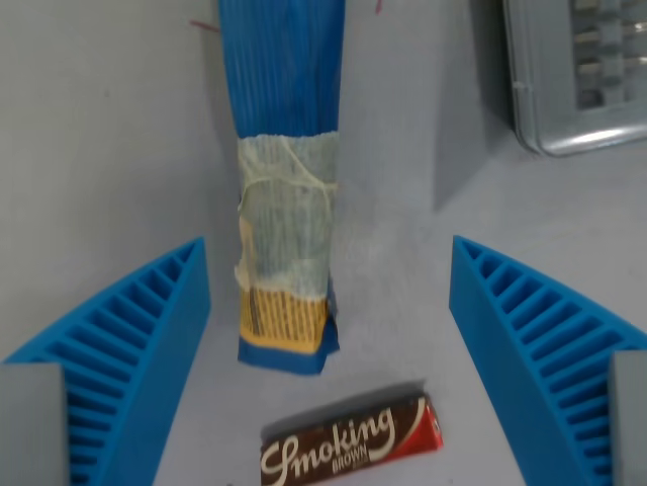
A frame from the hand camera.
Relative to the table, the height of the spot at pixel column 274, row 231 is 31 millimetres.
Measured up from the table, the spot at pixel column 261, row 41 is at 37 millimetres.
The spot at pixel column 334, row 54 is 30 millimetres above the table.
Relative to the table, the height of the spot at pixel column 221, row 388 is 0 millimetres.
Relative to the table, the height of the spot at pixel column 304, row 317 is 29 millimetres.
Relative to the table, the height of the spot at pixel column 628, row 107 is 16 millimetres.
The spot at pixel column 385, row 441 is 18 millimetres above the table.
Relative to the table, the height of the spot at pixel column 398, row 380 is 0 millimetres.
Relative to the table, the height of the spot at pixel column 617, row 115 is 17 millimetres.
